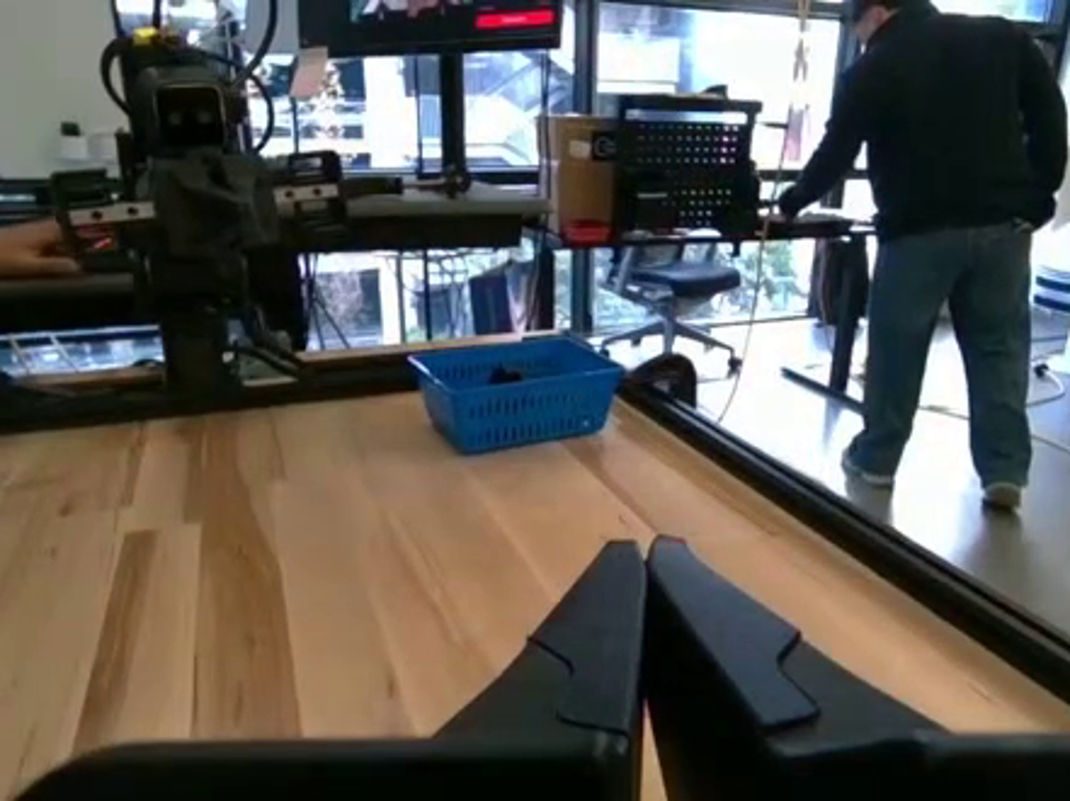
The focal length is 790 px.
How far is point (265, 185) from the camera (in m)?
0.53
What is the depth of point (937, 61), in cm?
183.0
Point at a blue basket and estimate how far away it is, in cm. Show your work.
Position in the image: (547, 408)
Edge pixels: (428, 405), (616, 383)
Size in the image = √((616 − 428)² + (405 − 383)²) = 189 px
Actual size ≈ 15.1 cm
Depth = focal length × actual size ÷ size in the image = 790 × 15.1 ÷ 189 = 63.1 cm
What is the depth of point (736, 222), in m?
2.52
